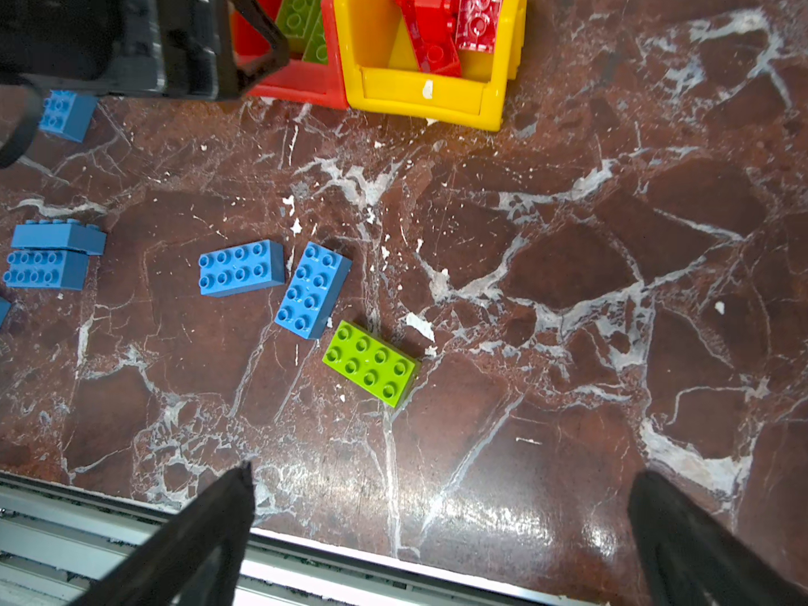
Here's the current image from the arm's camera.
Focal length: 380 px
<question>Supposing the image were spun a quarter turn four times, would the small green brick at pixel (372, 363) lie to the left or right of the stud-facing blue brick at pixel (39, 269)?</question>
<answer>right</answer>
<question>Compared with the right side of the image, does the left side show more or less of the stud-facing blue brick at pixel (39, 269)?</question>
<answer>more</answer>
<question>If you slide a card upward over the picture from the bottom, which of the stud-facing blue brick at pixel (39, 269) or the small green brick at pixel (372, 363) disappears later?</question>
<answer>the stud-facing blue brick</answer>
<question>If the screen darkens row by row starting at the top, which of the stud-facing blue brick at pixel (39, 269) or the small green brick at pixel (372, 363) goes dark first?</question>
<answer>the stud-facing blue brick</answer>
